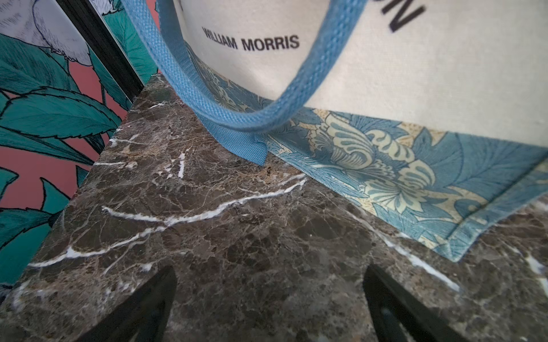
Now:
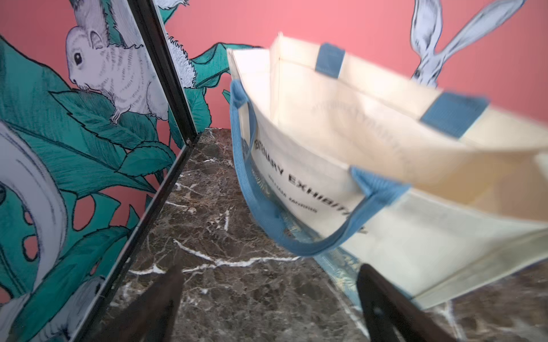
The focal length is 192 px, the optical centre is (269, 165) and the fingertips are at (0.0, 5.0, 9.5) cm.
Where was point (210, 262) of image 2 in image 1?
[157, 224]
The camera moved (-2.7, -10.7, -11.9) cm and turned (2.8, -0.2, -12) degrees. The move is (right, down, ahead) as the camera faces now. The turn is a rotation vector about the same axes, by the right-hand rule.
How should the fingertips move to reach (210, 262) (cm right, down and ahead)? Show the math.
Match in image 1: (157, 224)
Lens distortion: small
With the camera's turn undone = (157, 224) rotated by (-2.8, 0.2, 12) degrees = (146, 209)
Parallax in x = 146 - 210 = -64 px
Pixels from centre = 146 - 269 = -123 px
Depth = (focal length · move right - pixels from centre · move ahead) / parallax = (192 · (-2.7) - (-123) · (-11.9)) / (-64) = (-518.4 - 1463.7) / (-64) = -1982.1 / (-64) = 31.0 cm
Right of the camera ≈ -9.4 cm
Down from the camera ≈ 14.7 cm
From the fingertips = (right, down, depth) - fingertips = (-9.4, 14.7, 31.0) - (0.0, 5.0, 9.5) = (-9.4, 9.7, 21.5) cm
Would the fingertips close on that exact spot? no
